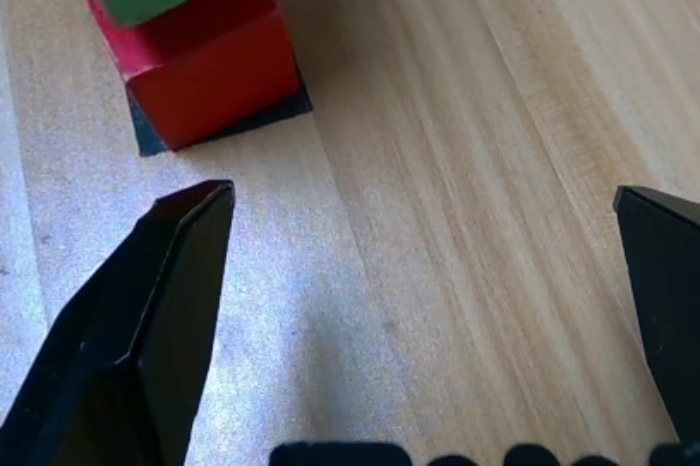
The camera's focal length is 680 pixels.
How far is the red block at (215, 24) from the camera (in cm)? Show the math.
True size ≈ 3.8 cm
Opposite edges: (115, 64), (276, 1)
Size in the image = sqrt((276 - 115)^2 + (64 - 1)^2) = 173 px
Depth = focal length * true size / size in the image = 680 * 3.8 / 173 = 14.9 cm
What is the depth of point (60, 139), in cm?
18.6
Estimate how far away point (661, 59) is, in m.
0.195
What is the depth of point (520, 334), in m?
0.166
